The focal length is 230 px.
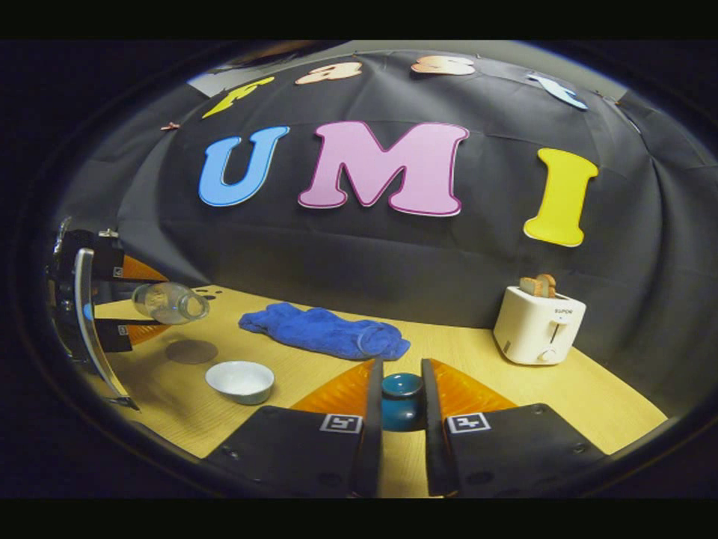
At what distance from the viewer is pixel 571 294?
0.406 metres

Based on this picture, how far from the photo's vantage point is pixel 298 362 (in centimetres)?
32.2

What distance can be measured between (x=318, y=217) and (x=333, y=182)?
0.335 feet

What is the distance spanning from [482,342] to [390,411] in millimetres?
435

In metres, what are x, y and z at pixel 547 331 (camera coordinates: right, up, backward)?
(0.334, -0.121, -0.283)

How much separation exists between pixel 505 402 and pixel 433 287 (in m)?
0.465

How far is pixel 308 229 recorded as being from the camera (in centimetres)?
54.7

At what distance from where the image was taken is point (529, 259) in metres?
0.431

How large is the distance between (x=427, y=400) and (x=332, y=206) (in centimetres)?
49.9

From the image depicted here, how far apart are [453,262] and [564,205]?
364mm

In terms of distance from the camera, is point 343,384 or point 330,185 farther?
point 330,185

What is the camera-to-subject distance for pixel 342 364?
329 mm

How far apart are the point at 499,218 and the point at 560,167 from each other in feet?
0.916

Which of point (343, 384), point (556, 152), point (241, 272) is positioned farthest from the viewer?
point (241, 272)

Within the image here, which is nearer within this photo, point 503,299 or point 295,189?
point 503,299

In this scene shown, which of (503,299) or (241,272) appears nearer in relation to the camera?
(503,299)

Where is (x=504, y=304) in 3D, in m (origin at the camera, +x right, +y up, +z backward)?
(0.335, -0.088, -0.442)

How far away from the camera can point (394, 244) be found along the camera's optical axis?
0.507 metres

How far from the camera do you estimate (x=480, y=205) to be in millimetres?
434

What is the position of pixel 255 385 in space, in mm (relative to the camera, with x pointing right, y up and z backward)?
(-144, -162, -228)

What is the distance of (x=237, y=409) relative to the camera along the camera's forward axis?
0.182 m

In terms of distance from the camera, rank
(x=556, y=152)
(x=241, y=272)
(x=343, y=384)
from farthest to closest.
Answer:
(x=241, y=272) → (x=556, y=152) → (x=343, y=384)

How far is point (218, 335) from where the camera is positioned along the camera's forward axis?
1.200 ft
